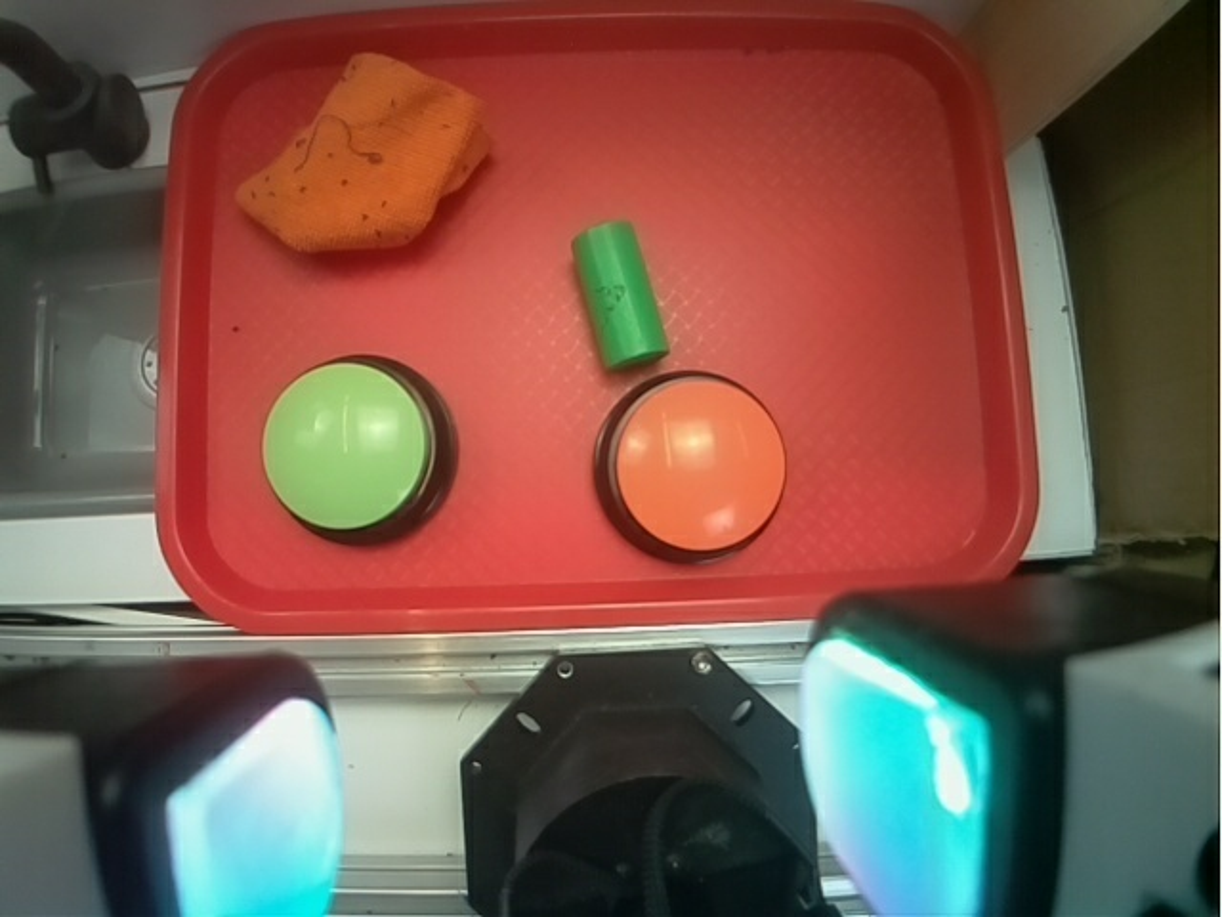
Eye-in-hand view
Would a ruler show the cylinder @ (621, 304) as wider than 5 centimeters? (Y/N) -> N.
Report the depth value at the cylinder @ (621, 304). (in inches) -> Roughly 11.1 inches.
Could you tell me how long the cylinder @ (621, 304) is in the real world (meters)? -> Roughly 0.064 meters.
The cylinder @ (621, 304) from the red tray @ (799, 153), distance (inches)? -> Roughly 5.0 inches.
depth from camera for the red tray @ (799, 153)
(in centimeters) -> Roughly 30.8 centimeters.
